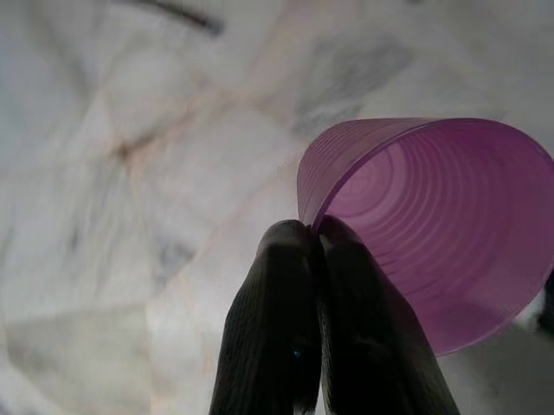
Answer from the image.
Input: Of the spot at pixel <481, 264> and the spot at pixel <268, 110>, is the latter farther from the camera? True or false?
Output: True
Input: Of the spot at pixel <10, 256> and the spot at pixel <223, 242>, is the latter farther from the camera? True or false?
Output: False
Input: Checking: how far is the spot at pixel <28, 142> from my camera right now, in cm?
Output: Roughly 82 centimetres
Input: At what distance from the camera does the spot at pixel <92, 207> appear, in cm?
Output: Roughly 78 centimetres
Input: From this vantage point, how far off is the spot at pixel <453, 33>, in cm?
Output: Roughly 74 centimetres
